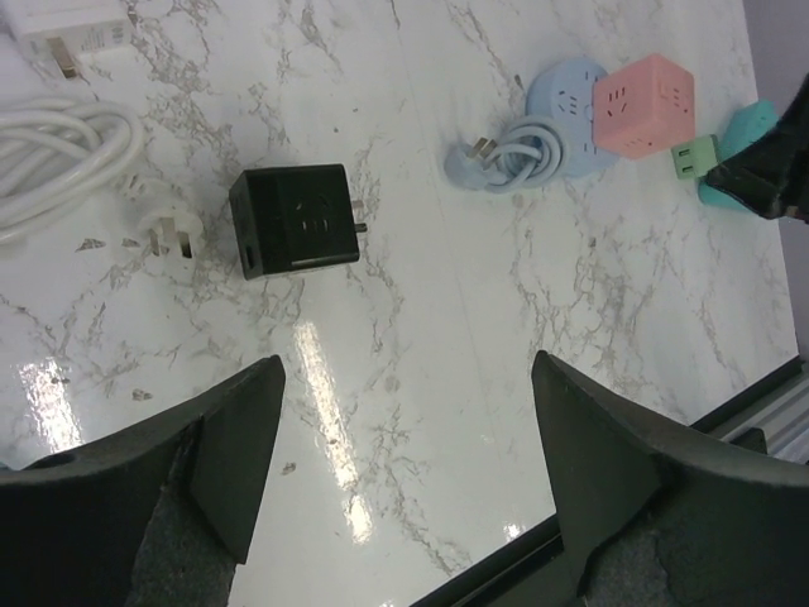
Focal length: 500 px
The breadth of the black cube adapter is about 74 mm.
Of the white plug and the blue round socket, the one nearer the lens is the white plug.
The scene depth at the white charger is 252 mm.
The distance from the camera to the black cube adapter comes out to 278 mm.
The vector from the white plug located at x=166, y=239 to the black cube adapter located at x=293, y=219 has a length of 73 mm.
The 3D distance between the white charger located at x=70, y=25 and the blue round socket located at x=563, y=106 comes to 348 mm.
